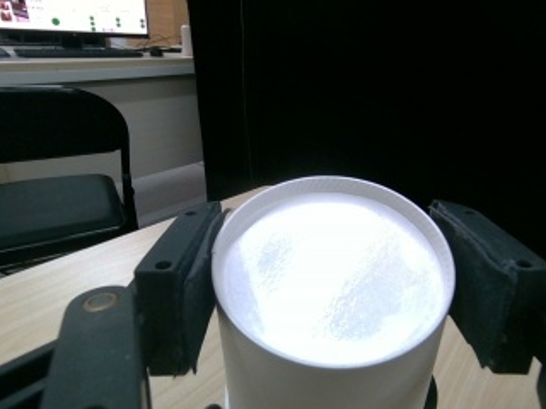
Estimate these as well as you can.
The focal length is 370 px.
The range from the camera to pixel <372, 144> is 1.149 meters.
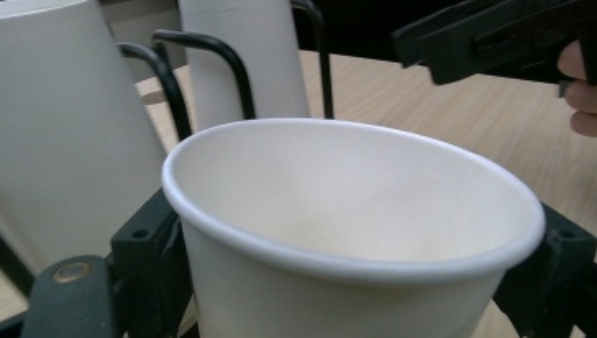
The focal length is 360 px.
The range from the camera to pixel <240, 91> is 0.159 meters.
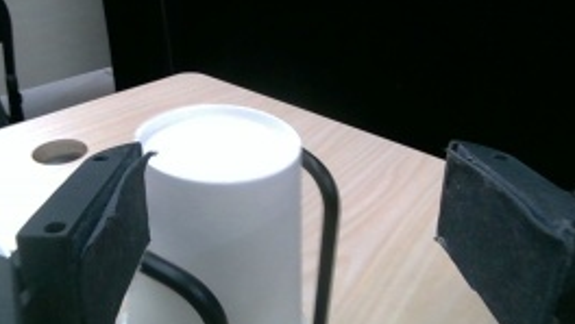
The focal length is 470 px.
The range from the camera to pixel <94, 114> is 0.506 meters.
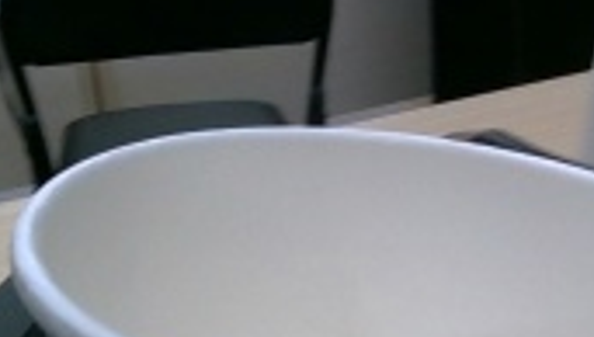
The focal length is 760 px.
The range from the camera to pixel <321, 67> is 1.143 meters.
